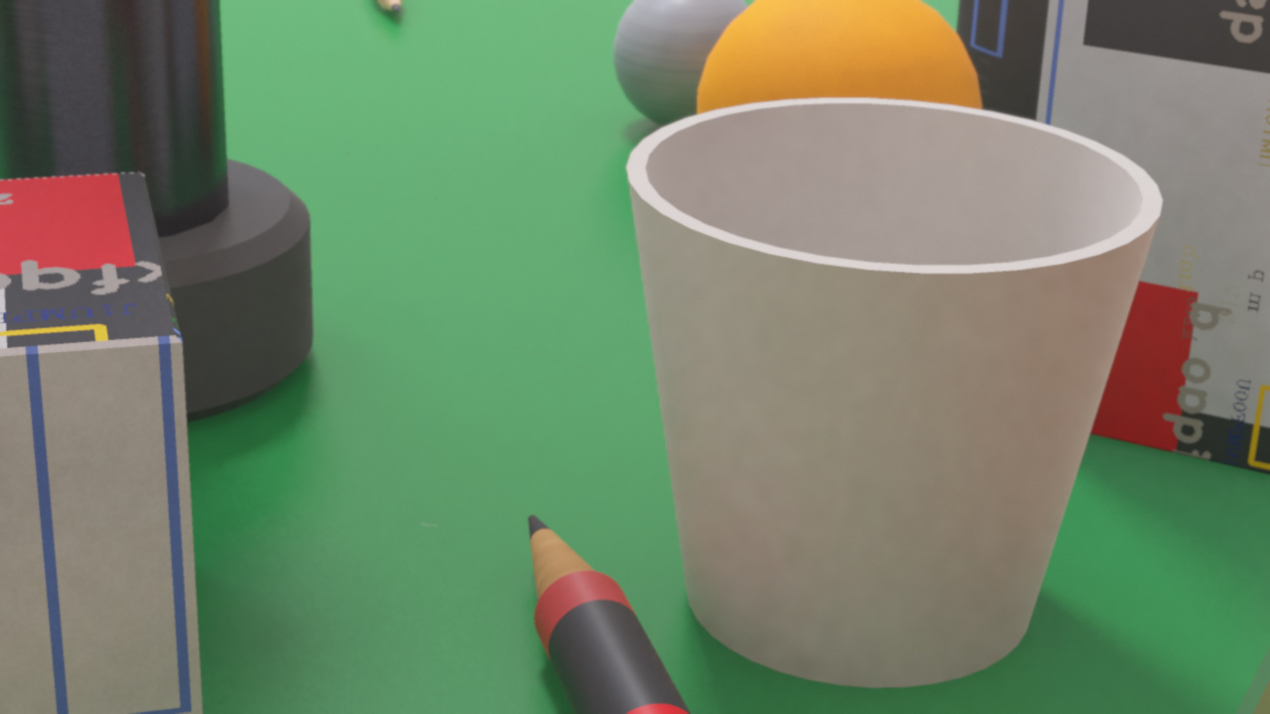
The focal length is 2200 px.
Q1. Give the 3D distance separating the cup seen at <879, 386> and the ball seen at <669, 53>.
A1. 0.289 m

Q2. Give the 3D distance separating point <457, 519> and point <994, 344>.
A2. 0.123 m

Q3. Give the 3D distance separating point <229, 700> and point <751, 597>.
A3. 0.085 m

